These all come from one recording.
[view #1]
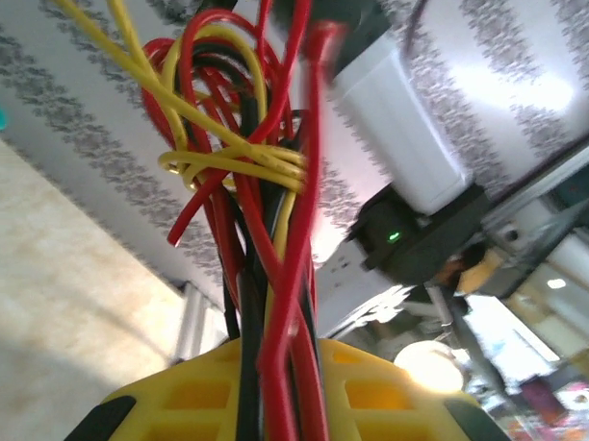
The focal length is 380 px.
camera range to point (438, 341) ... 730 mm.
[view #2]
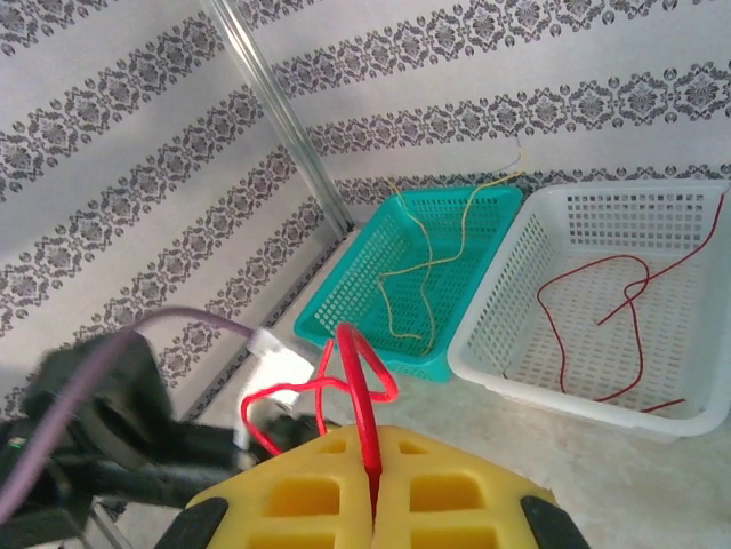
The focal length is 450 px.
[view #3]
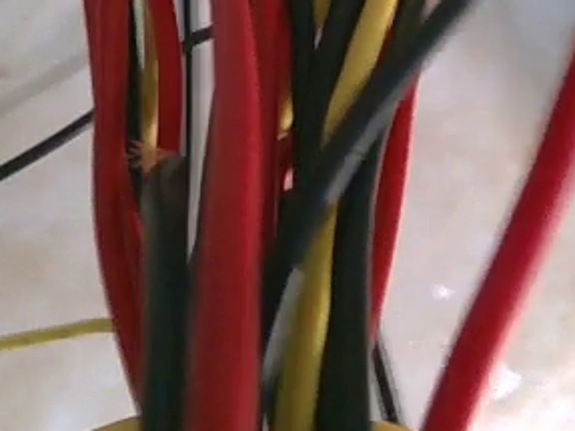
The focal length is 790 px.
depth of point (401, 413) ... 250 mm.
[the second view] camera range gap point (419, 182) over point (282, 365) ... 581 mm.
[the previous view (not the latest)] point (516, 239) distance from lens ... 627 mm.
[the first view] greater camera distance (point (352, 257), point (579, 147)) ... Point (579, 147).
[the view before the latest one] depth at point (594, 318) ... 591 mm.
